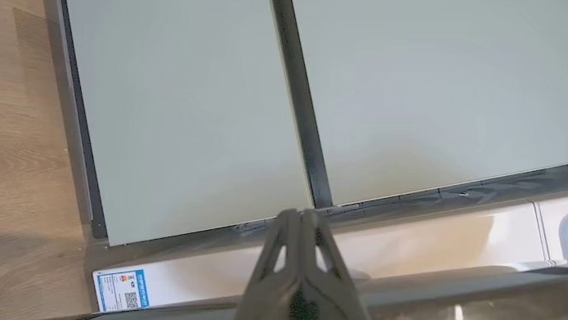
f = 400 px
camera depth of the spot at pixel (482, 158): 43.7 cm
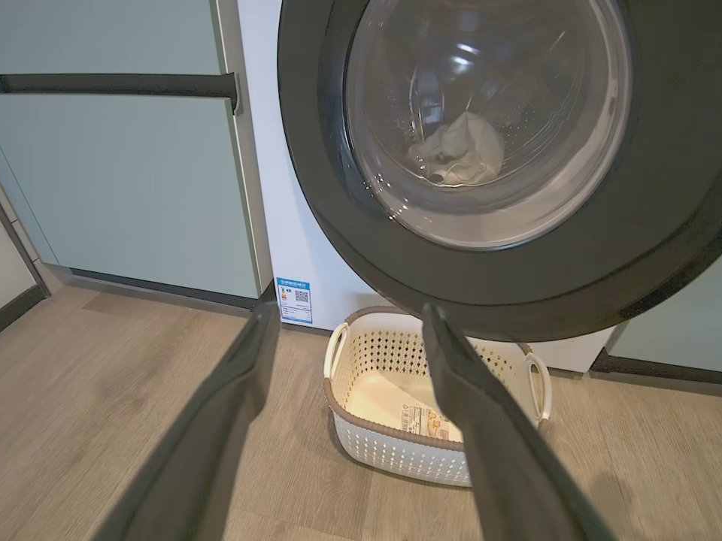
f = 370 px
camera depth of the spot at pixel (587, 39): 39.2 cm
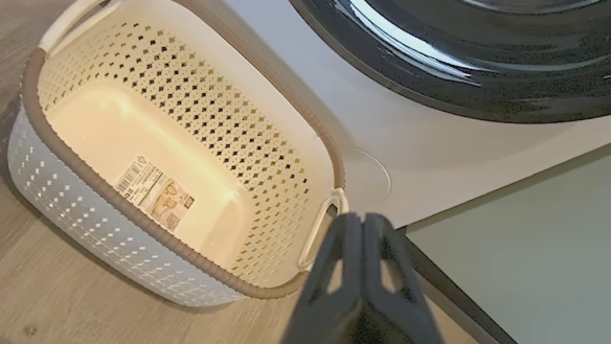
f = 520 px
camera depth of the basket located at (30, 95): 40.5 cm
